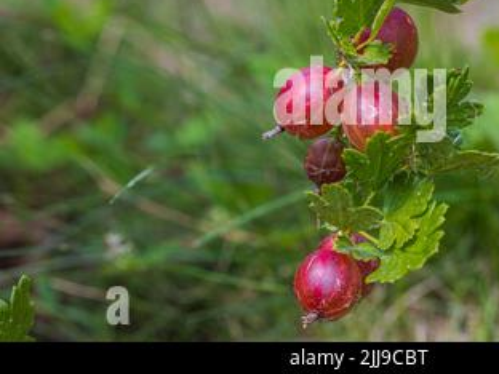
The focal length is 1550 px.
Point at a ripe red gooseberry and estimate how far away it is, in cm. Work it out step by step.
Pixel: (327, 285)
Edges: (311, 323), (341, 254)
Apparent span = √((341 − 311)² + (323 − 254)²) = 75 px
Actual span ≈ 2.0 cm
Distance = focal length × actual span ÷ apparent span = 1550 × 2.0 ÷ 75 = 41.3 cm
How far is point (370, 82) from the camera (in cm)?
40.9
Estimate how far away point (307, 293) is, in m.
0.415
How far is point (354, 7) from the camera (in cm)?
40.3
